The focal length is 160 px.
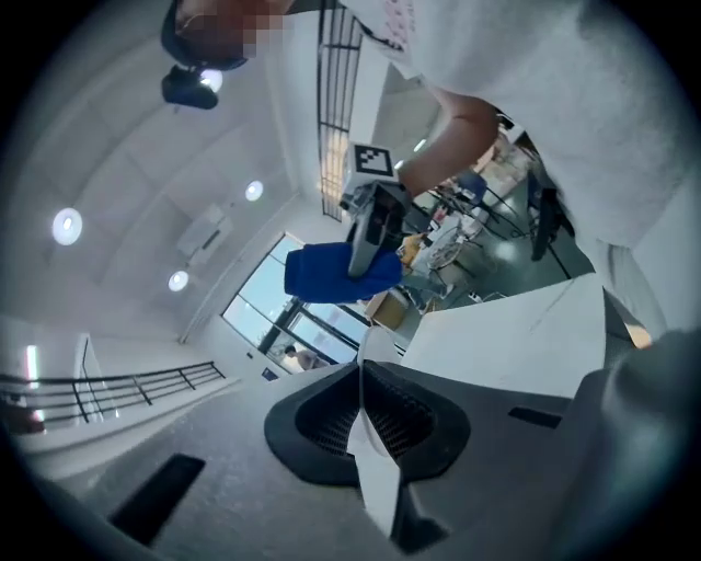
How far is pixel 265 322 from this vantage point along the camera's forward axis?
4595 millimetres

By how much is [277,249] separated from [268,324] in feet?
8.260

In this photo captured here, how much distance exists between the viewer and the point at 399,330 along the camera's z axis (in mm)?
3488

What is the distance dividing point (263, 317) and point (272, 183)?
14.842 feet

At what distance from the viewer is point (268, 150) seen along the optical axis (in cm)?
375.2

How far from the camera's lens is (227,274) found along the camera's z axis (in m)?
4.256

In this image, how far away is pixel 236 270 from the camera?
15.104 ft

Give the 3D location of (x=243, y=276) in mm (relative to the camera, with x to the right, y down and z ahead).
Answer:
(-3697, -125, 4821)

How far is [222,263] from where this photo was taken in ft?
14.468

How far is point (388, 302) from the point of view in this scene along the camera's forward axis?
11.510ft

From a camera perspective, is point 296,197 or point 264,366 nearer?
point 264,366

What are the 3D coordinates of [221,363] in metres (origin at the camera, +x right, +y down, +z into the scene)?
(-4.023, 2.468, 3.845)

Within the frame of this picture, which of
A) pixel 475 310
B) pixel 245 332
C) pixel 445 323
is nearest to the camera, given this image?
pixel 475 310

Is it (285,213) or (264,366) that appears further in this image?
(285,213)

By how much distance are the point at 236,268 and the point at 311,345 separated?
3368mm

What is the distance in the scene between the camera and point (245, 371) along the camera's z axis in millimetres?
3899

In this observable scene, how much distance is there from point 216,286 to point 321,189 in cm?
423.8

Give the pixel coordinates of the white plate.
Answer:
(367, 444)
